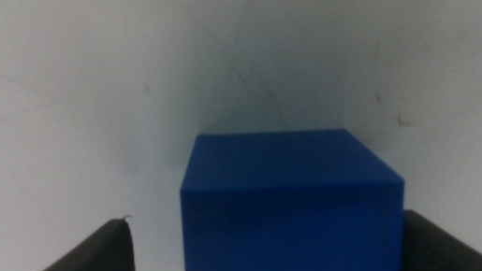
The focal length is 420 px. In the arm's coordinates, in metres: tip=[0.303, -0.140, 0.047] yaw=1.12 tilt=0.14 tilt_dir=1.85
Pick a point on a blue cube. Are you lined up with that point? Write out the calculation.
Blue cube: at (289, 217)
Spot straight below the gripper: (260, 248)
Gap right in the picture: about 0.005 m
Gap up in the picture: about 0.017 m
Picture right, in the arm's axes = (cos(yaw), sin(yaw)) = (cos(1.12), sin(1.12)) = (0.436, 0.900)
Picture up, in the arm's axes = (-sin(yaw), cos(yaw)) = (-0.900, 0.436)
Move = gap right * picture right + gap up * picture up = 0.005 * (0.436, 0.900) + 0.017 * (-0.900, 0.436) = (-0.013, 0.012) m
Target = tip + move = (0.303, -0.140) + (-0.013, 0.012) = (0.290, -0.128) m
Distance to move = sqrt((-0.013)^2 + 0.012^2) = 0.018 m
Lined up (within 0.02 m)? 0.018 < 0.02, so yes
